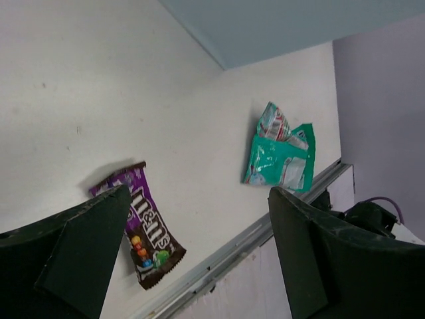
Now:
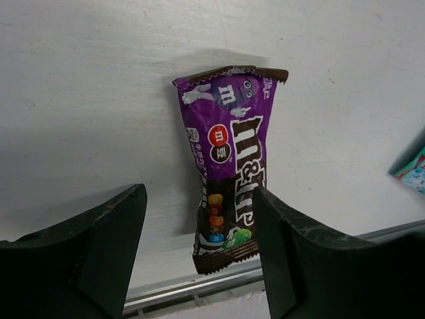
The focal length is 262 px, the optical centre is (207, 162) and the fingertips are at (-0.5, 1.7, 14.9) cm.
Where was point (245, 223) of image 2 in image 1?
[160, 247]
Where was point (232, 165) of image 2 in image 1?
[136, 218]
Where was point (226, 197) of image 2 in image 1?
[142, 236]
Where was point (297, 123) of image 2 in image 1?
[166, 181]
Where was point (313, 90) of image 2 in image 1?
[166, 161]
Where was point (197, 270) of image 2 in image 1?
[145, 289]
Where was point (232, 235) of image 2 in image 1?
[155, 257]
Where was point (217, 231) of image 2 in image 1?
[145, 259]
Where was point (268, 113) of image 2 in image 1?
[145, 183]
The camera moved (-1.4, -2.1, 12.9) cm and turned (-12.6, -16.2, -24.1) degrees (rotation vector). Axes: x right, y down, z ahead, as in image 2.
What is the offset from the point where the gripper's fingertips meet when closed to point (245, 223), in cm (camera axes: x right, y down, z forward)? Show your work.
In image 1: (160, 247)
Lens distortion: small
Corrected for the turn = (160, 247) rotated by (12.6, 16.2, 24.1) degrees = (216, 177)
Disparity in y = 177 - 223 = -46 px
Pixels from centre = 177 - 162 = 15 px
Depth = (focal length * move down - pixels from centre * move ahead) / disparity = (262 * (-2.1) - 15 * 12.9) / (-46) = (-550.2 - 193.5) / (-46) = -743.7 / (-46) = 16.2 cm
Right of the camera = (x - centre x) * depth / focal length = (245 - 207) * 16.2 / 262 = 2.3 cm
Down from the camera = (y - centre y) * depth / focal length = (223 - 162) * 16.2 / 262 = 3.8 cm
From the fingertips = (right, down, depth) - fingertips = (2.3, 3.8, 16.2) - (-0.5, 1.7, 14.9) = (2.8, 2.1, 1.3) cm
Would closing now pinch that exact spot? no
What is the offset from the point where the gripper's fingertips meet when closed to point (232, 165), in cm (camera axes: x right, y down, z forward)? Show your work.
In image 1: (136, 218)
Lens distortion: small
Corrected for the turn = (136, 218) rotated by (12.6, 16.2, 24.1) degrees = (206, 143)
Disparity in x = 206 - 232 = -26 px
Pixels from centre = 206 - 207 = -1 px
Depth = (focal length * move right - pixels from centre * move ahead) / disparity = (262 * (-1.4) - (-1) * 12.9) / (-26) = (-366.8 - (-12.9)) / (-26) = -353.9 / (-26) = 13.6 cm
Right of the camera = (x - centre x) * depth / focal length = (232 - 207) * 13.6 / 262 = 1.3 cm
Down from the camera = (y - centre y) * depth / focal length = (165 - 162) * 13.6 / 262 = 0.2 cm
From the fingertips = (right, down, depth) - fingertips = (1.3, 0.2, 13.6) - (-0.5, 1.7, 14.9) = (1.8, -1.5, -1.3) cm
Would closing now pinch that exact spot? no
